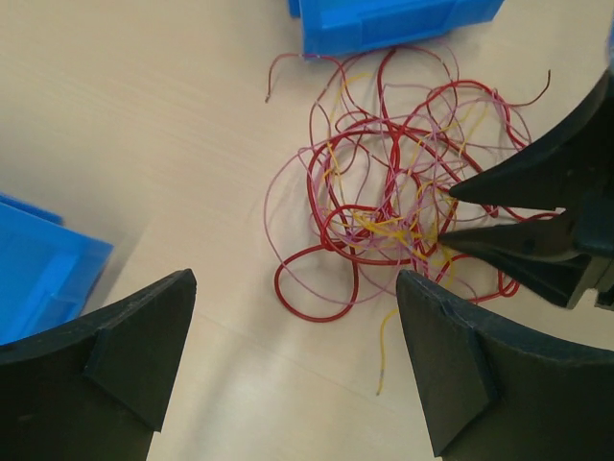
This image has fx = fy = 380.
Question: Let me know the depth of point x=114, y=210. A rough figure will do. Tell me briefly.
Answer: Measured from the camera, point x=114, y=210 is 11 inches away.

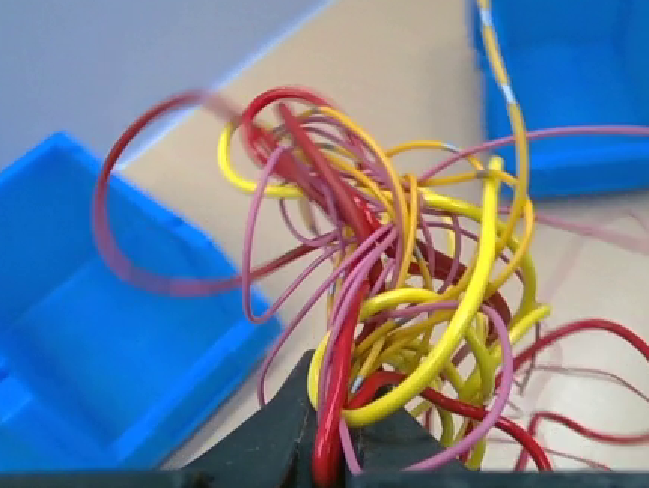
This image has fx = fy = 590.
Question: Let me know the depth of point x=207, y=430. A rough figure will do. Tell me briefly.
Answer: Measured from the camera, point x=207, y=430 is 17 inches away.

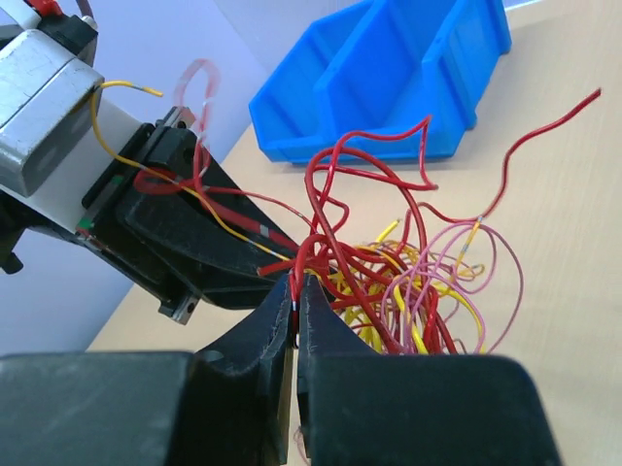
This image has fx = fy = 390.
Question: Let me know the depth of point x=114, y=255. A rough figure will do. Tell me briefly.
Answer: Measured from the camera, point x=114, y=255 is 7 inches away.

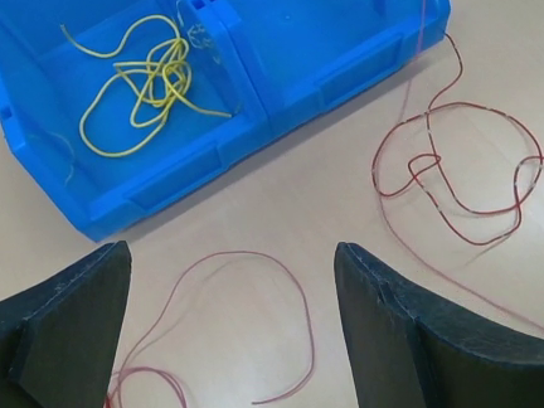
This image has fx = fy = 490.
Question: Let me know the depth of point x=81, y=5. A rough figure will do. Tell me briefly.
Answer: Measured from the camera, point x=81, y=5 is 17 inches away.

